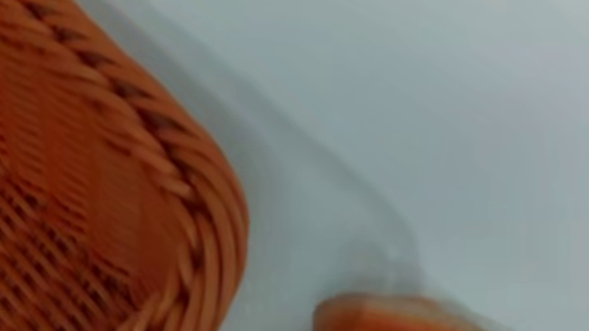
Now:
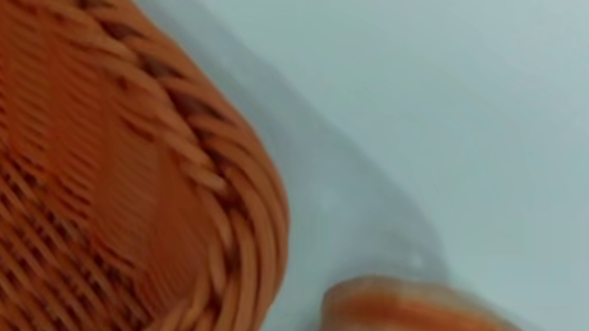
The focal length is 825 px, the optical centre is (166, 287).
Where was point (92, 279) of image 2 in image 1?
[90, 289]
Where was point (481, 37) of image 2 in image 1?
[444, 41]
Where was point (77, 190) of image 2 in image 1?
[73, 207]
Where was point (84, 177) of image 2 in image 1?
[77, 194]
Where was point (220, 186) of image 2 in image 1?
[186, 192]
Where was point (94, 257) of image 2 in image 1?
[92, 268]
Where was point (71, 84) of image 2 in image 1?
[57, 109]
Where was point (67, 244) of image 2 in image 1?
[67, 257]
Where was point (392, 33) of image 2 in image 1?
[361, 43]
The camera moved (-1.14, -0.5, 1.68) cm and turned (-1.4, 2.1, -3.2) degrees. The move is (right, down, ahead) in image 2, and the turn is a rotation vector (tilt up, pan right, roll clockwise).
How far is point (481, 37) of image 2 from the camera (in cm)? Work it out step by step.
Same point in image 1: (444, 41)
Lens distortion: small
Without the rotation = (444, 41) rotated by (1.4, -2.1, 3.2) degrees = (426, 37)
Parallax in x = 426 − 481 = -55 px
Pixels from centre = 426 − 166 = 260 px
Depth = (focal length × move right − pixels from centre × move ahead) ÷ parallax = (825 × (-1.14) − 260 × 1.68) ÷ (-55) = (-940.5 − 436.8) ÷ (-55) = -1377.3 ÷ (-55) = 25.0 cm
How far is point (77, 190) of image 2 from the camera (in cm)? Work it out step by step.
Same point in image 1: (73, 207)
Lens distortion: small
Without the rotation = (73, 207) rotated by (1.4, -2.1, 3.2) degrees = (47, 180)
Parallax in x = 47 − 77 = -30 px
Pixels from centre = 47 − 166 = -119 px
Depth = (focal length × move right − pixels from centre × move ahead) ÷ parallax = (825 × (-1.14) − (-119) × 1.68) ÷ (-30) = (-940.5 − (-199.92)) ÷ (-30) = -740.58 ÷ (-30) = 24.7 cm
